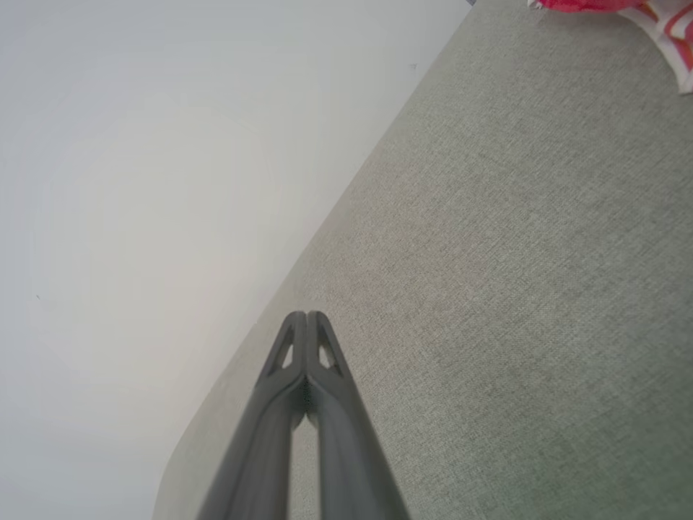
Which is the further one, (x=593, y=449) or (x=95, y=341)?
(x=95, y=341)

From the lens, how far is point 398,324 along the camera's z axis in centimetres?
22.3

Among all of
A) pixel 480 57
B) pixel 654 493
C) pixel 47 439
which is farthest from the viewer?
pixel 47 439

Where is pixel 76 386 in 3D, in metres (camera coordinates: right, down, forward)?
(-0.524, 0.247, 0.630)

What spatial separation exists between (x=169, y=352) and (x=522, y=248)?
67.0cm

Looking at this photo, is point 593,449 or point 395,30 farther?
point 395,30

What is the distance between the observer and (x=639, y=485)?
0.384ft

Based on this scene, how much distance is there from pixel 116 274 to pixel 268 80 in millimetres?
391

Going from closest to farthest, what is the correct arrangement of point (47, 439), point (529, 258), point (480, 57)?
point (529, 258) → point (480, 57) → point (47, 439)

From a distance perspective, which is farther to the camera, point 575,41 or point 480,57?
point 480,57

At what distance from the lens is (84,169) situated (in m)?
0.456

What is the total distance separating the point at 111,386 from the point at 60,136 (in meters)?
0.481

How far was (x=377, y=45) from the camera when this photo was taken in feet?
1.626

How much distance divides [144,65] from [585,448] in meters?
0.551

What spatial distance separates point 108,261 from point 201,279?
0.152 metres

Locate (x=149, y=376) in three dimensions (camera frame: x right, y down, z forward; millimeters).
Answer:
(-395, 235, 673)

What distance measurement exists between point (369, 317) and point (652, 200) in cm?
15.5

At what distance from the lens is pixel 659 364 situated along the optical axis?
4.87 inches

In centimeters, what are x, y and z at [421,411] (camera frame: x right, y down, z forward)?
(3.8, 7.7, 18.8)

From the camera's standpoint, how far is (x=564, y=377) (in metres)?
0.145

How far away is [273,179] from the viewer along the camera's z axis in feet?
1.848

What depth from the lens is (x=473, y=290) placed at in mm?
191

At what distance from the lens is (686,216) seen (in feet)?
0.433
